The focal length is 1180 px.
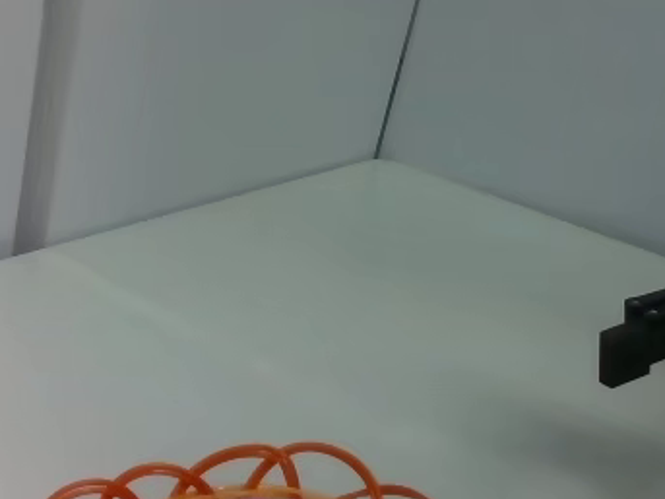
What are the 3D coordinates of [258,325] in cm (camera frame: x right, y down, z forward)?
(-3.7, 3.8, 58.7)

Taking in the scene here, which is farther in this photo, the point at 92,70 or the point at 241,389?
the point at 92,70

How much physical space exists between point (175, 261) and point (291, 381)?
5.29 inches

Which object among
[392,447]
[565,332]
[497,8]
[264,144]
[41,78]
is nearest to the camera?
[392,447]

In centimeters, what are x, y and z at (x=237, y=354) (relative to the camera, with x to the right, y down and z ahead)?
(-4.5, 4.9, 55.1)

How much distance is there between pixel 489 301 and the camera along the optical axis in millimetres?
691

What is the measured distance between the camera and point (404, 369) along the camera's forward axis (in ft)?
1.89

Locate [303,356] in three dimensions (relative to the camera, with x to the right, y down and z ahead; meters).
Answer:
(-0.014, 0.051, 0.565)

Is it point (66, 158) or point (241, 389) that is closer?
point (241, 389)

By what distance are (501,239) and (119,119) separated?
29.6cm

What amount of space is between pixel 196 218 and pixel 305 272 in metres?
0.09

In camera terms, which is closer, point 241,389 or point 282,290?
point 241,389

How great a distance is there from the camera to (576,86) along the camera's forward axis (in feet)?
2.83

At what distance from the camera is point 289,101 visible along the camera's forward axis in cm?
78.7

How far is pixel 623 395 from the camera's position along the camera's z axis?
0.61 m

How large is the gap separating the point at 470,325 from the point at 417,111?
30.9 cm

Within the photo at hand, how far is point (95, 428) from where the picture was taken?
0.46 m

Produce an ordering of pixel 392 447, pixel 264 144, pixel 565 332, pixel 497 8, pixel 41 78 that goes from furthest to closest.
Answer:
pixel 497 8 > pixel 264 144 > pixel 565 332 > pixel 41 78 > pixel 392 447

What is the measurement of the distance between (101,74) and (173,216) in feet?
0.41

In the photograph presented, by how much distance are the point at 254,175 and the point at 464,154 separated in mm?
203

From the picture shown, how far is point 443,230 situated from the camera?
80.3 cm

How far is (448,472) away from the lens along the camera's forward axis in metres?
0.49

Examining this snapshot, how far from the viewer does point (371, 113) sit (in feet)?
2.96
